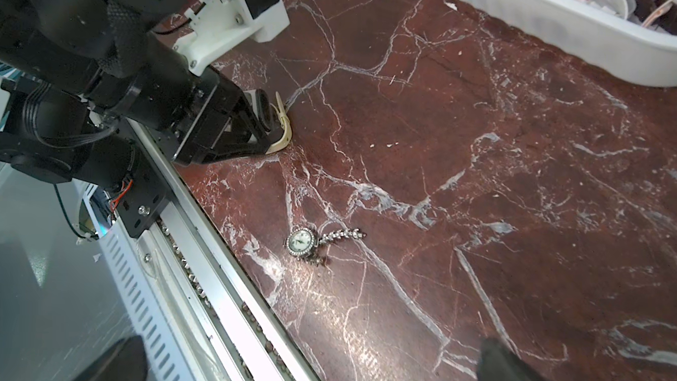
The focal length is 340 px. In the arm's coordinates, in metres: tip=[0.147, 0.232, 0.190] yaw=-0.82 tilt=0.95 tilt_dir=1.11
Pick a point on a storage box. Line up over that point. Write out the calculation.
Storage box: at (564, 23)
Where the gripper would land: (418, 333)
Error right in the image ~ 0.119 m
Error up in the image ~ 0.168 m
Image right, in the arm's axes = (cos(yaw), sin(yaw)) = (cos(-0.82), sin(-0.82)) = (0.682, -0.731)
Image up, in the arm's axes = (-sin(yaw), cos(yaw)) = (0.731, 0.682)
Move = error right * image right + error up * image up = 0.119 * (0.682, -0.731) + 0.168 * (0.731, 0.682) = (0.204, 0.028) m
Target = tip + move = (0.147, 0.232) + (0.204, 0.028) = (0.351, 0.260) m
Distance to move = sqrt(0.204**2 + 0.028**2) = 0.206 m
Already lined up (within 0.02 m)? 0.206 >= 0.02, so no
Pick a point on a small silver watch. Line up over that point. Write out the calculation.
Small silver watch: at (302, 241)
Where the gripper would land: (418, 333)
Error right in the image ~ -0.088 m
Error up in the image ~ 0.066 m
Image right, in the arm's axes = (cos(yaw), sin(yaw)) = (cos(-0.82), sin(-0.82)) = (0.682, -0.731)
Image up, in the arm's axes = (-sin(yaw), cos(yaw)) = (0.731, 0.682)
Move = error right * image right + error up * image up = -0.088 * (0.682, -0.731) + 0.066 * (0.731, 0.682) = (-0.012, 0.109) m
Target = tip + move = (0.147, 0.232) + (-0.012, 0.109) = (0.135, 0.341) m
Distance to move = sqrt((-0.012)**2 + 0.109**2) = 0.110 m
Already lined up (within 0.02 m)? 0.110 >= 0.02, so no
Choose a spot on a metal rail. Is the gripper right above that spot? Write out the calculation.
Metal rail: at (236, 335)
Where the gripper would land: (418, 333)
Error right in the image ~ -0.162 m
Error up in the image ~ -0.006 m
Image right, in the arm's axes = (cos(yaw), sin(yaw)) = (cos(-0.82), sin(-0.82)) = (0.682, -0.731)
Image up, in the arm's axes = (-sin(yaw), cos(yaw)) = (0.731, 0.682)
Move = error right * image right + error up * image up = -0.162 * (0.682, -0.731) + (-0.006) * (0.731, 0.682) = (-0.115, 0.114) m
Target = tip + move = (0.147, 0.232) + (-0.115, 0.114) = (0.032, 0.346) m
Distance to move = sqrt((-0.115)**2 + 0.114**2) = 0.162 m
Lined up (within 0.02 m)? 0.162 >= 0.02, so no
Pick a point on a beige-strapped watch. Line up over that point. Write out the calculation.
Beige-strapped watch: at (283, 129)
Where the gripper would land: (418, 333)
Error right in the image ~ -0.106 m
Error up in the image ~ 0.169 m
Image right, in the arm's axes = (cos(yaw), sin(yaw)) = (cos(-0.82), sin(-0.82)) = (0.682, -0.731)
Image up, in the arm's axes = (-sin(yaw), cos(yaw)) = (0.731, 0.682)
Move = error right * image right + error up * image up = -0.106 * (0.682, -0.731) + 0.169 * (0.731, 0.682) = (0.051, 0.193) m
Target = tip + move = (0.147, 0.232) + (0.051, 0.193) = (0.198, 0.425) m
Distance to move = sqrt(0.051**2 + 0.193**2) = 0.200 m
Already lined up (within 0.02 m)? 0.200 >= 0.02, so no
